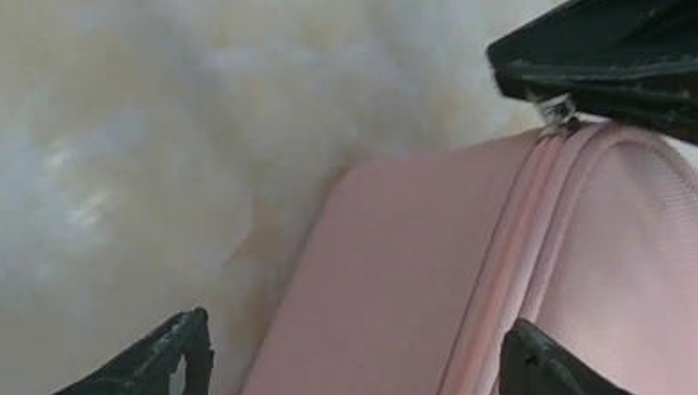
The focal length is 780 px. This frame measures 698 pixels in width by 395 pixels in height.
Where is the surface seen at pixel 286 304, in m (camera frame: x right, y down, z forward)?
(-0.020, 0.034, 0.245)

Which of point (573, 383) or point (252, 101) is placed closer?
point (573, 383)

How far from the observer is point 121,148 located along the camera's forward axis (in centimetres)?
22.4

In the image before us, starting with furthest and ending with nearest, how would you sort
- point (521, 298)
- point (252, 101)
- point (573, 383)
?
point (252, 101)
point (521, 298)
point (573, 383)

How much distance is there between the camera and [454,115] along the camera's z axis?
1.059 feet

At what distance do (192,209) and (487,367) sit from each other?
0.349 feet

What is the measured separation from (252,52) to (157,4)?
0.04 metres

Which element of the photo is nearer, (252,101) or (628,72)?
(628,72)

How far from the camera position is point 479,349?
17.7cm

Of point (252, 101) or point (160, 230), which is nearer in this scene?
point (160, 230)

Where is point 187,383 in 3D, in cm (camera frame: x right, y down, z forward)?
(-2.7, 3.1, 12.9)

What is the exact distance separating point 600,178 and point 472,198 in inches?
1.32

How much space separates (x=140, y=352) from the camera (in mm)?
121

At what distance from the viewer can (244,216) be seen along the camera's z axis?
249mm

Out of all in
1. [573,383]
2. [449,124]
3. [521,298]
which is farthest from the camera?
[449,124]

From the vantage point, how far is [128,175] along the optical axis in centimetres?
22.5

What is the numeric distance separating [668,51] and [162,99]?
0.14 metres

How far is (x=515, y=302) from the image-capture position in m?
0.18

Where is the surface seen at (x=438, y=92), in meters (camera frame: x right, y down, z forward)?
(0.036, -0.042, 0.318)

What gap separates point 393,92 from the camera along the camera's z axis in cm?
30.1

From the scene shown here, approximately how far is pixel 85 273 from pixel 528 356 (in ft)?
0.44

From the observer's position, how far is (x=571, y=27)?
8.67 inches

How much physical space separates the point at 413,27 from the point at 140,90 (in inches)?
4.91
